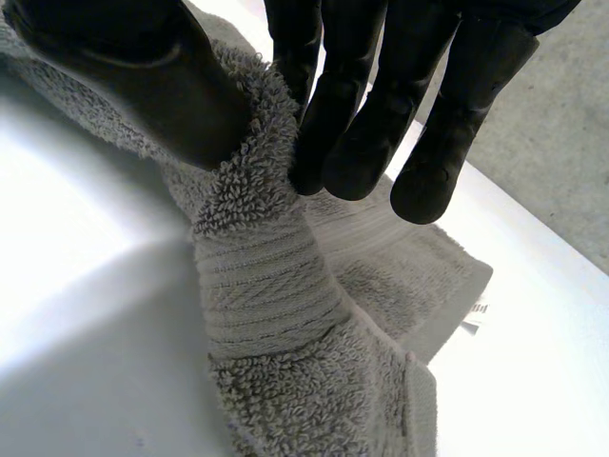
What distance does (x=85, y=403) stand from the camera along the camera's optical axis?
11.8 cm

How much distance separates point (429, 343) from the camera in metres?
0.211

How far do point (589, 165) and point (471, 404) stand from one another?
1.729 feet

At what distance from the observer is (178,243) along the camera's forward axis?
17.0 centimetres

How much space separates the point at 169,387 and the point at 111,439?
0.075 ft

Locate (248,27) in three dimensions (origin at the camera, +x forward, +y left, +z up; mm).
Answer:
(513, 72, 273)

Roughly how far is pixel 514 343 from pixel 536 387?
0.032 m

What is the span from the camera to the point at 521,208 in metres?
0.604

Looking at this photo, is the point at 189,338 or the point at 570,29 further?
the point at 570,29

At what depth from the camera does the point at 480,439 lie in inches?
7.29

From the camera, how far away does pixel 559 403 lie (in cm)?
24.3

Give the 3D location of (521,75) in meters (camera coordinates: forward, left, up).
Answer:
(0.568, -0.338, 0.229)

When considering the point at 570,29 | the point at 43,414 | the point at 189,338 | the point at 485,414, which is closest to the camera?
the point at 43,414

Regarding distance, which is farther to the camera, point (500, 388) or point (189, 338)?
point (500, 388)

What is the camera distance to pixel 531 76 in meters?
0.563

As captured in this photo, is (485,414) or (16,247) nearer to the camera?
(16,247)

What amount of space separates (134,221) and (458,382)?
189 mm

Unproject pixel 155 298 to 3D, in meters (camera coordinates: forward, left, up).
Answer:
(0.149, 0.058, -0.029)

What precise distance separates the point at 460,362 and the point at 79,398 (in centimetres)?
19.6

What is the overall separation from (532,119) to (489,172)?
0.101m

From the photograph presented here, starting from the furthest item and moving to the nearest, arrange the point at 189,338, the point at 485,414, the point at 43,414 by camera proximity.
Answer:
the point at 485,414, the point at 189,338, the point at 43,414

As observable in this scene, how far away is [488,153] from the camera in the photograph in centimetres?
62.5

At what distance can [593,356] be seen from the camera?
323 mm
